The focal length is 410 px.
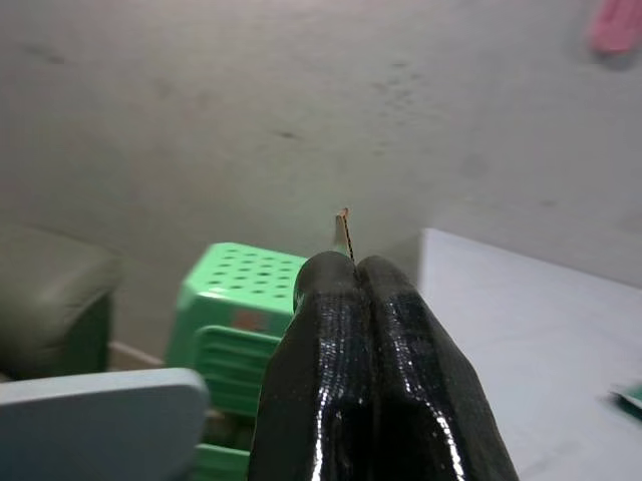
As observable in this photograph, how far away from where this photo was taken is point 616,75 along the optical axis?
2.703 ft

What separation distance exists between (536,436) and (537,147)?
0.711m

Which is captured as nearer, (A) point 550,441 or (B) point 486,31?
(A) point 550,441

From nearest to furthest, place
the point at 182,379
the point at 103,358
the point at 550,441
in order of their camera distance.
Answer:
the point at 550,441 < the point at 182,379 < the point at 103,358

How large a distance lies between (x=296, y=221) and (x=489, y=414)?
36.84 inches

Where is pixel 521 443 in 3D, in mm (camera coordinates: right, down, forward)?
(142, 146, 299)

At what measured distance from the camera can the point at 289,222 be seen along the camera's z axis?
992 millimetres

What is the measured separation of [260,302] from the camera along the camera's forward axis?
71.9cm

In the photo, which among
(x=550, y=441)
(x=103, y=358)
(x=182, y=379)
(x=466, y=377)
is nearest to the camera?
(x=466, y=377)

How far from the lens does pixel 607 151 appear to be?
0.841m

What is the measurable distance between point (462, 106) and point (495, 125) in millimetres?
79

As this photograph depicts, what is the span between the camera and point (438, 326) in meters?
0.069

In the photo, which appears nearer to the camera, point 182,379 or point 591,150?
point 182,379

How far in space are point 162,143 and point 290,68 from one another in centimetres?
37.6

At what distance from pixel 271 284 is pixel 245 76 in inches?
19.11

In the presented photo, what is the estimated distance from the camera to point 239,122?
950mm

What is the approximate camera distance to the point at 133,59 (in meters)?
0.961

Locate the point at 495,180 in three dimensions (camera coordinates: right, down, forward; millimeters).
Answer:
(364, -139, 884)

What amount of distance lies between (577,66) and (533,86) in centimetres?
9.3

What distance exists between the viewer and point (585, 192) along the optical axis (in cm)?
85.9

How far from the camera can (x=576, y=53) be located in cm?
82.7

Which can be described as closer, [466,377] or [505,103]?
[466,377]

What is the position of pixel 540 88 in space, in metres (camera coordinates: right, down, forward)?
(0.442, -0.326, 0.842)
